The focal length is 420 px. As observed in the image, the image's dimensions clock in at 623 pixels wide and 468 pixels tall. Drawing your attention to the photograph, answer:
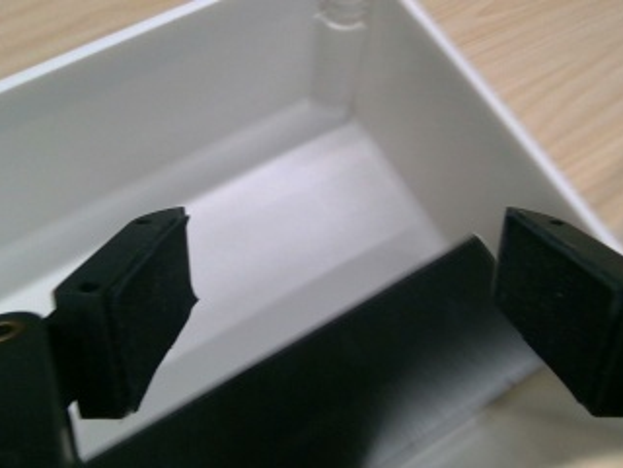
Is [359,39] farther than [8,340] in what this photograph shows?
Yes

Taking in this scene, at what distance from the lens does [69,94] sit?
0.15m

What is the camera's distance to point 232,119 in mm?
213

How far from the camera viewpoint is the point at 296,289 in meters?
0.20

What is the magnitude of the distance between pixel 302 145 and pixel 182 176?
65 mm

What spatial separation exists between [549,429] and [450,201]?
11.2 cm

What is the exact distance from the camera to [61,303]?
0.07 meters

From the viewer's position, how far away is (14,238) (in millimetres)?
201

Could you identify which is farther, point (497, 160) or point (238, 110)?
point (238, 110)

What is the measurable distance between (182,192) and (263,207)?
0.139 ft

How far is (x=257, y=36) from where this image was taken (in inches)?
6.94

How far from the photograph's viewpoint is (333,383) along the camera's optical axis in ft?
0.55

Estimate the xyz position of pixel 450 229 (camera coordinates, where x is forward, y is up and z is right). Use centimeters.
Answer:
(20.2, 0.2, 6.7)

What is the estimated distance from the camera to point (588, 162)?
9.03 inches

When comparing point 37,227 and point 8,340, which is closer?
point 8,340

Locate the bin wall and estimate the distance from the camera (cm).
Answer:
(100,147), 18.2 cm

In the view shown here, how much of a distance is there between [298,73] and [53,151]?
115mm

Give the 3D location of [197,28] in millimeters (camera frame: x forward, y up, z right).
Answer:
(158, 77, -43)
